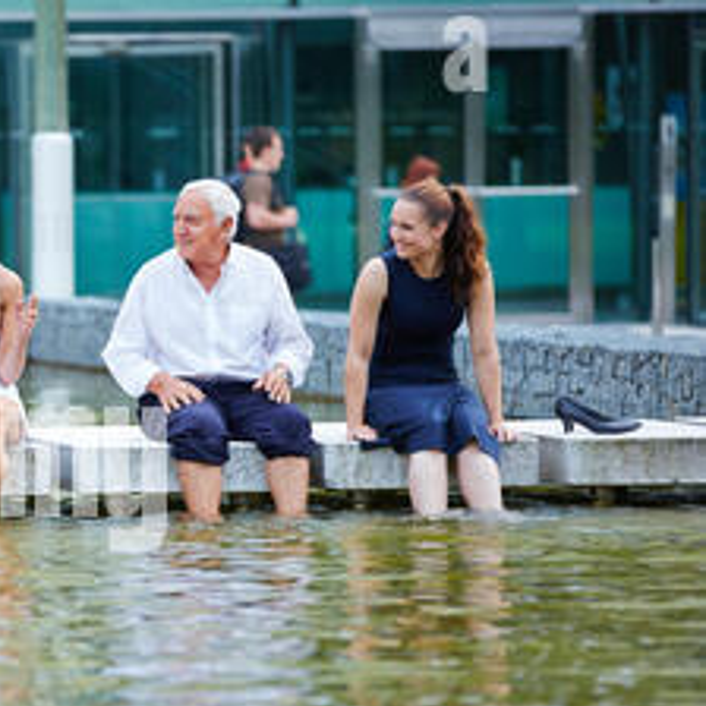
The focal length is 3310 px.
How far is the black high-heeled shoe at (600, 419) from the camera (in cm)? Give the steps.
Edge pixels: (555, 400), (638, 429)
Real size across the line of sight ~ 32.9 cm
Apparent size = sqrt((638 - 555)**2 + (429 - 400)**2) = 88 px
Depth = focal length * real size / apparent size = 3310 * 32.9 / 88 = 1237.5 cm
